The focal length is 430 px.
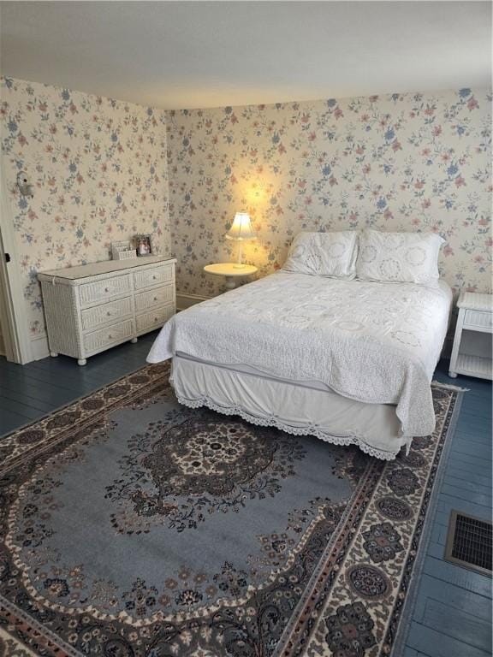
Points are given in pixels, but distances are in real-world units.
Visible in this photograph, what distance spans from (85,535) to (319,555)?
101 cm

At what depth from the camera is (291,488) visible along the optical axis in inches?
86.8

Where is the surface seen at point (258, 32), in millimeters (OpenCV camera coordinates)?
(56, -1432, 2100)

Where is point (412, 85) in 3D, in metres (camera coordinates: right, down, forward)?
(1.24, -1.82, 3.25)

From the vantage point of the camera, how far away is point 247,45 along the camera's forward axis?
232 cm

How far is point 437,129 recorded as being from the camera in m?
3.52

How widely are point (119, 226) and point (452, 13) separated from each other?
3.27 m

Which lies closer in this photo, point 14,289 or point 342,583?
point 342,583

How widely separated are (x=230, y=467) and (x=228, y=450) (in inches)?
6.3

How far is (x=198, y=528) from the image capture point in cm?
194

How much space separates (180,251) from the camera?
5.04 metres

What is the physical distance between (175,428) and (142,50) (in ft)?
7.20

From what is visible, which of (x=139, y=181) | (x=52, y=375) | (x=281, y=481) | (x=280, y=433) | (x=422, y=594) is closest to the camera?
(x=422, y=594)

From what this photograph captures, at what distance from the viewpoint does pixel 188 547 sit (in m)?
1.84

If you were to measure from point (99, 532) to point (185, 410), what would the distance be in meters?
1.11

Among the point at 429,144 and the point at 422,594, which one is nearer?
the point at 422,594

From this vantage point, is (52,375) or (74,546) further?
(52,375)

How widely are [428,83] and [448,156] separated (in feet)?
2.01

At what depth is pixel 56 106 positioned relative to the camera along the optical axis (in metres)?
3.47

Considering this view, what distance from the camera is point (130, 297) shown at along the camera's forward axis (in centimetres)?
400

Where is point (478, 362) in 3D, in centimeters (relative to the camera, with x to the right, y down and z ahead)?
(192, 28, 359)

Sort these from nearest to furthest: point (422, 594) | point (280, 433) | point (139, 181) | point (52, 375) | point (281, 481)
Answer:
point (422, 594)
point (281, 481)
point (280, 433)
point (52, 375)
point (139, 181)

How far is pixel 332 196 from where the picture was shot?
160 inches
